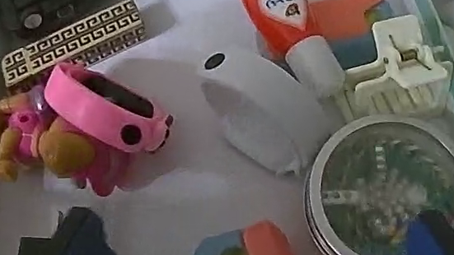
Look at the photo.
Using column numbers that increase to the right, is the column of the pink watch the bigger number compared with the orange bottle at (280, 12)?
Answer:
No.
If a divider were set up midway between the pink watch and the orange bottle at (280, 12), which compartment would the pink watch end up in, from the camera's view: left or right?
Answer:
Left.
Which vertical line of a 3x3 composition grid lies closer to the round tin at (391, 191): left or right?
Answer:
Right.
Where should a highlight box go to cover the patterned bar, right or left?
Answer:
Left.
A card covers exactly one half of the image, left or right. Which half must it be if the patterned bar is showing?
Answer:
Right.
